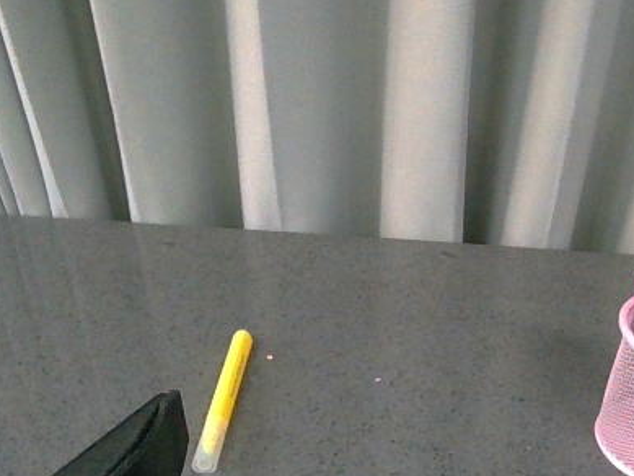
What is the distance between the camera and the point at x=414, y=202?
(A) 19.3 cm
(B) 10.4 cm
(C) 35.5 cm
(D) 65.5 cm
D
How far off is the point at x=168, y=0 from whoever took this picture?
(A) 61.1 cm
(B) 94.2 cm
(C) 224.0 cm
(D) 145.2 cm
A
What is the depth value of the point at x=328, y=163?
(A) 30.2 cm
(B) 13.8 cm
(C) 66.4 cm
C
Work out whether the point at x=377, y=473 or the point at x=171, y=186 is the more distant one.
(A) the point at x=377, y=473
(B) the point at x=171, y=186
B
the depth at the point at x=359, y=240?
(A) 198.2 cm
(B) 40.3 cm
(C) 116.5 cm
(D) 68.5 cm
D
